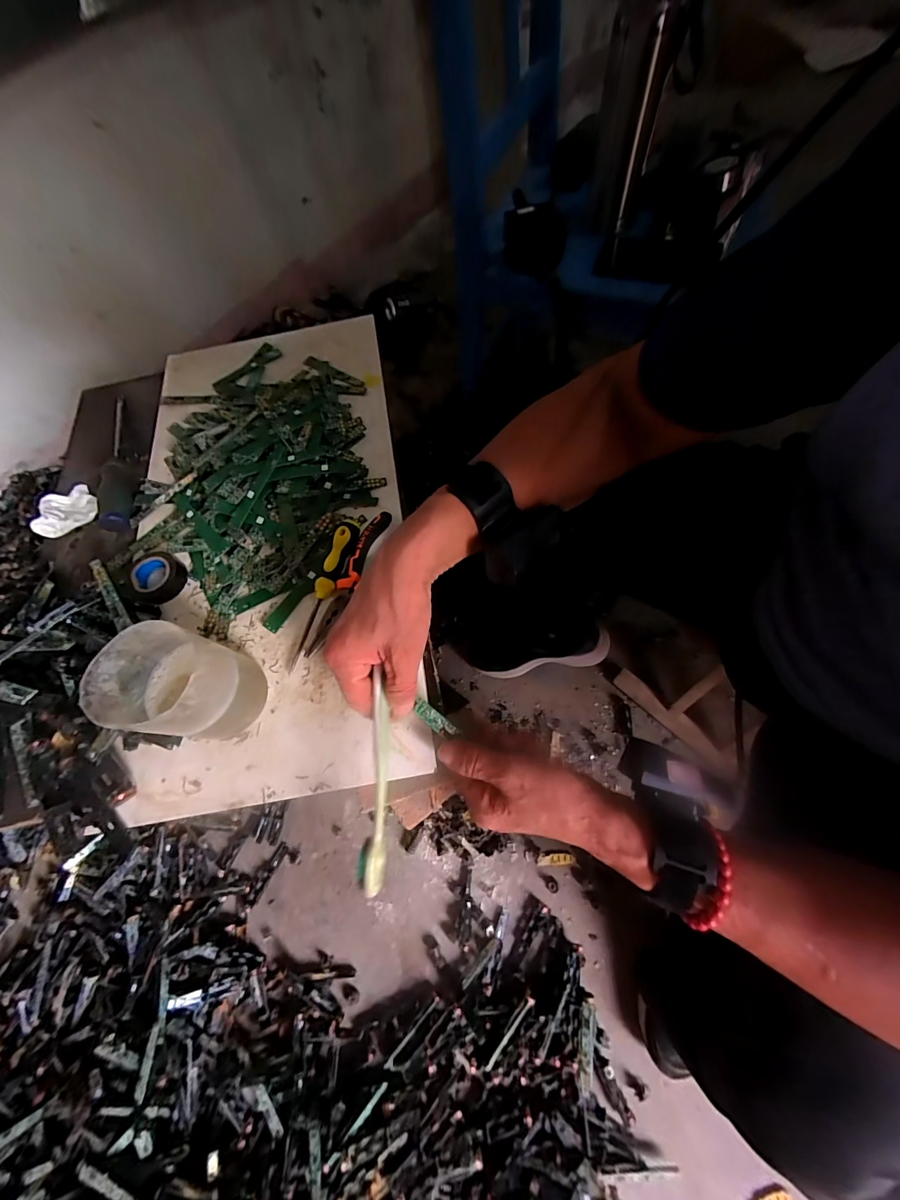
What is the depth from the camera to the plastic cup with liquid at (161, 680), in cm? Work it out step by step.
Edges: (82, 676), (267, 698)
Actual size across the line of sight ≈ 14.4 cm
Size in pixels = √((267 - 82)² + (698 - 676)²) = 186 px
Focal length ≈ 400 px
Depth = focal length · actual size / size in pixels = 400 · 14.4 / 186 = 31.0 cm
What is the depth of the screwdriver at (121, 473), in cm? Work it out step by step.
Edges: (124, 398), (100, 528)
Actual size across the line of sight ≈ 16.2 cm
Size in pixels = √((124 - 100)² + (528 - 398)²) = 132 px
Depth = focal length · actual size / size in pixels = 400 · 16.2 / 132 = 49.1 cm
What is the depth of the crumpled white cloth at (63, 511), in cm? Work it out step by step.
Edges: (30, 529), (94, 496)
Actual size across the line of sight ≈ 8.4 cm
Size in pixels = √((94 - 30)² + (529 - 496)²) = 72 px
Depth = focal length · actual size / size in pixels = 400 · 8.4 / 72 = 46.7 cm
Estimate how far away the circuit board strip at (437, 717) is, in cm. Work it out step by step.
Edges: (416, 699), (458, 735)
Actual size across the line of sight ≈ 4.3 cm
Size in pixels = √((458 - 416)² + (735 - 699)²) = 55 px
Depth = focal length · actual size / size in pixels = 400 · 4.3 / 55 = 31.3 cm
